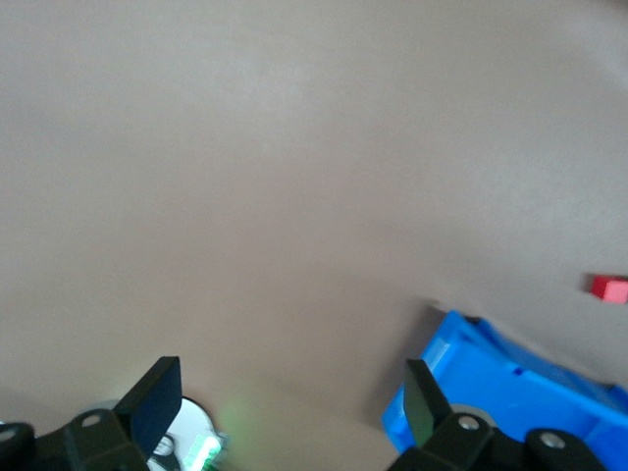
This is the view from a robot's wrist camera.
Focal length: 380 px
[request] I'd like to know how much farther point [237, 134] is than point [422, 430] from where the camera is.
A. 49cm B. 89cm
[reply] A
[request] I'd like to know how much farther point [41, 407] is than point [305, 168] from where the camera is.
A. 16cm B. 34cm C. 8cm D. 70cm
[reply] A
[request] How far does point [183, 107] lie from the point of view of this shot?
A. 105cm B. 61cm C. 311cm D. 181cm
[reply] B
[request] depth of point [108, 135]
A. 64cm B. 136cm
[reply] A
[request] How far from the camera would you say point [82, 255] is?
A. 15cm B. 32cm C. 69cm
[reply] C
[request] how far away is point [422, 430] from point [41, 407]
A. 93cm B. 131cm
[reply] A
